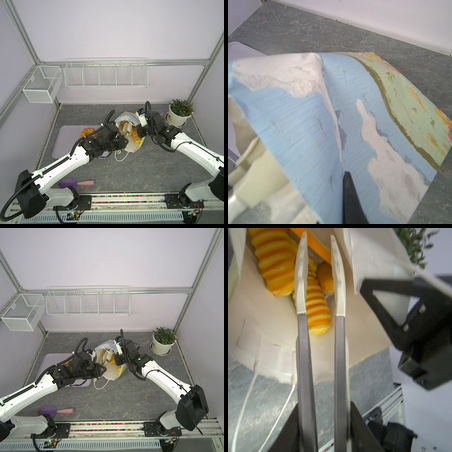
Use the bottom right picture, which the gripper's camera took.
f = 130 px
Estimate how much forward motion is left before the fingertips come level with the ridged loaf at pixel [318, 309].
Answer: roughly 0.180 metres
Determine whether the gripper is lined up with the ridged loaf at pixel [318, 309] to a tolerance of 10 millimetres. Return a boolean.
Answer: false
